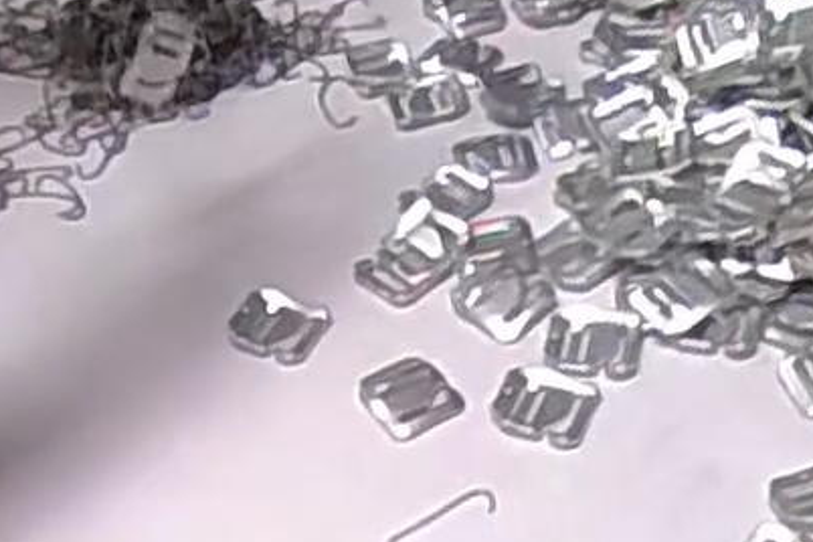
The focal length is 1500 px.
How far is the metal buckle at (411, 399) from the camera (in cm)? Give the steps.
Opposite edges: (371, 418), (446, 377)
Actual size ≈ 3.2 cm
Apparent size = √((446 - 371)² + (418 - 377)²) = 85 px
Distance = focal length · actual size / apparent size = 1500 · 3.2 / 85 = 56.5 cm
